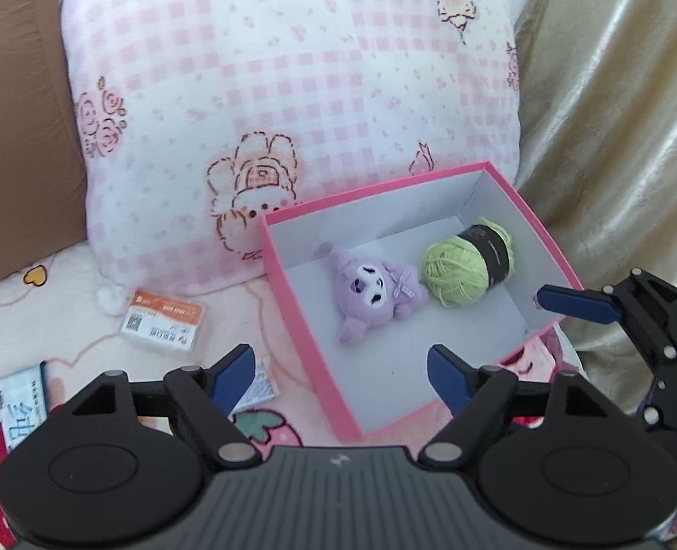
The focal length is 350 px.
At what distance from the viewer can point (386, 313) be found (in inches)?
14.15

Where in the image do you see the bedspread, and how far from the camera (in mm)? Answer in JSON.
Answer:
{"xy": [76, 322], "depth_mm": 313}

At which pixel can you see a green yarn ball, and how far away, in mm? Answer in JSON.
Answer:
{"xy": [464, 268], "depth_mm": 352}

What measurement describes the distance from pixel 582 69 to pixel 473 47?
0.987 ft

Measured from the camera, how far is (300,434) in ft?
1.03

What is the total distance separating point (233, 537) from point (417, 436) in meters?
0.33

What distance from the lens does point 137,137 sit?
0.887 ft

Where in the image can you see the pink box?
(309, 350)

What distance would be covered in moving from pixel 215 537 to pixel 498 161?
532mm

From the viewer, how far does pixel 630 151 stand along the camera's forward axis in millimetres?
434

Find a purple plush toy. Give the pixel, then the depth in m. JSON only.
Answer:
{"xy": [375, 294], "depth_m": 0.358}

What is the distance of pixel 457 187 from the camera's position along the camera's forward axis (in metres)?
0.41

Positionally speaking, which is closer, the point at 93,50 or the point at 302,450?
the point at 302,450

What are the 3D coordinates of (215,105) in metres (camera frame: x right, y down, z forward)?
(-0.115, -0.157, 0.287)

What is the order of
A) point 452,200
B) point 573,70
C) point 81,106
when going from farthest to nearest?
point 573,70, point 452,200, point 81,106

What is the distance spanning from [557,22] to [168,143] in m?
0.70

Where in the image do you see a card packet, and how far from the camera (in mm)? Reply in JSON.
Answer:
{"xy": [163, 325], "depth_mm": 311}

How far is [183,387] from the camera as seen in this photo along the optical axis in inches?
3.34

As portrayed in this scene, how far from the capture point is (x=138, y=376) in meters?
0.31

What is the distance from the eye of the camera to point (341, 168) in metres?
0.37

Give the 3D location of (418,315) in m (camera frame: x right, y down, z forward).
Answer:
(0.091, 0.046, 0.393)

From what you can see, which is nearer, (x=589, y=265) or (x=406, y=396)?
(x=406, y=396)
